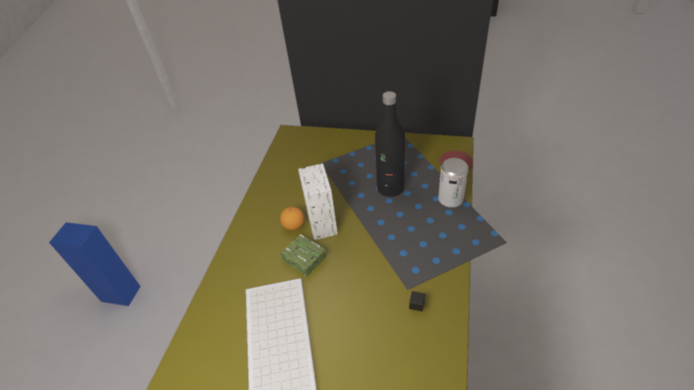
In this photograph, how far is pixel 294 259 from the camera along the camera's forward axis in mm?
1077

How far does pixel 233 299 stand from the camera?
3.433 feet

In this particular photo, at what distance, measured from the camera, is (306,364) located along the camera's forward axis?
0.906 meters

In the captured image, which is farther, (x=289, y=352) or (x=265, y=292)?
(x=265, y=292)

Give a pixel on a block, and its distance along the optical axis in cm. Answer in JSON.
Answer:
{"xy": [417, 301], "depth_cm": 97.2}

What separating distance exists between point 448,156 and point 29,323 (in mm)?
1937

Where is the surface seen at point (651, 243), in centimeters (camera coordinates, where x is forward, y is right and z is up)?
(201.3, 135.8, -21.6)

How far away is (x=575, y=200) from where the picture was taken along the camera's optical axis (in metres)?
2.223

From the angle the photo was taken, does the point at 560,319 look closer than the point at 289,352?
No

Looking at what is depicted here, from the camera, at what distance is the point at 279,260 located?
1116 mm

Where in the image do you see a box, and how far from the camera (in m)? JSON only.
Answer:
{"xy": [304, 254], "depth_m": 1.084}

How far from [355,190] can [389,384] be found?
54.3cm

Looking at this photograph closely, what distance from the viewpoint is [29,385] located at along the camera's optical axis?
1.775 metres

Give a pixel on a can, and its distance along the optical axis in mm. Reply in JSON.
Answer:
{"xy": [452, 182], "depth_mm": 1121}

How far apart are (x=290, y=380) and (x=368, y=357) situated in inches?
6.41

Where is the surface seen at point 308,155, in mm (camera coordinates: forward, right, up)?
(1391, -118, 123)

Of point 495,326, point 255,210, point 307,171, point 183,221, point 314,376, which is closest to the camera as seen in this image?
point 314,376

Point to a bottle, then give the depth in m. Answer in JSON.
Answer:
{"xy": [389, 150], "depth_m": 1.118}

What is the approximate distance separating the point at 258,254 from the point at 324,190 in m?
0.251

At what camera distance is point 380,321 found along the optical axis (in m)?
0.978

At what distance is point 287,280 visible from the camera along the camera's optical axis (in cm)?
107.2
